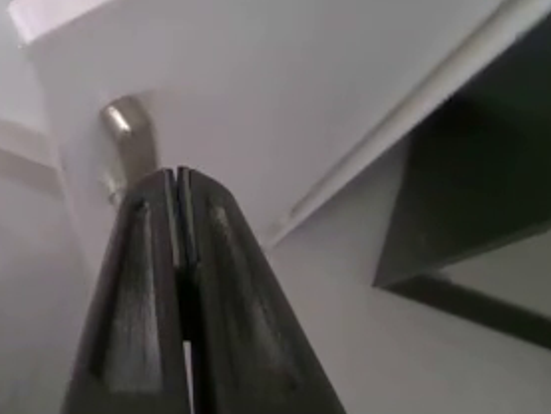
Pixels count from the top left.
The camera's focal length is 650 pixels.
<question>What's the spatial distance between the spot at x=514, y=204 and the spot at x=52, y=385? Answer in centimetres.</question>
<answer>It's about 67.3 cm.</answer>
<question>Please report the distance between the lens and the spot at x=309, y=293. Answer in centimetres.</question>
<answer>The spot at x=309, y=293 sits about 103.7 cm away.</answer>
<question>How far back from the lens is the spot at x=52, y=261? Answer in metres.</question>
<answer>That's 0.987 m.</answer>
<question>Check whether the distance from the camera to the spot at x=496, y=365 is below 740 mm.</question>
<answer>no</answer>
